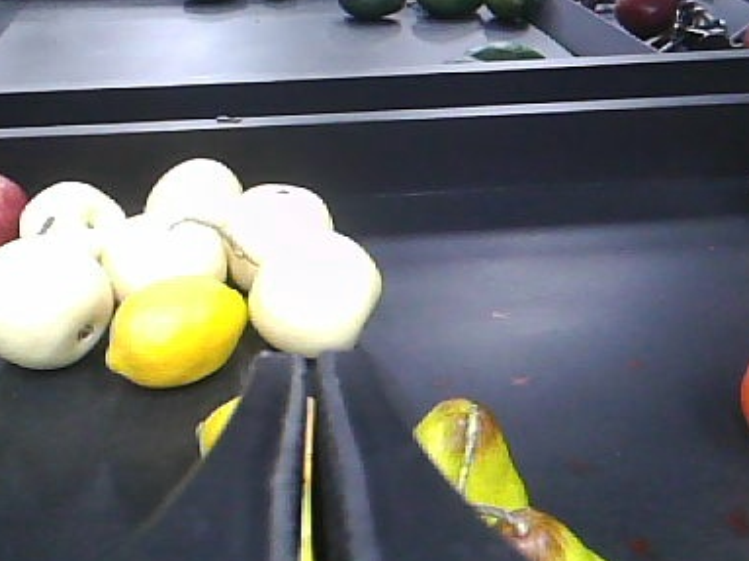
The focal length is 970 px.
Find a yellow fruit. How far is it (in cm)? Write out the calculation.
Location: (178, 329)
Edges: (110, 332), (241, 332)
Apparent size = 241 - 110 = 131 px
Real size ≈ 8.0 cm
Distance from the camera = focal length · real size / apparent size = 970 · 8.0 / 131 = 59.2 cm
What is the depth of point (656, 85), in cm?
94.4
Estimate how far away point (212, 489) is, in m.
0.085
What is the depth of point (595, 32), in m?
1.164
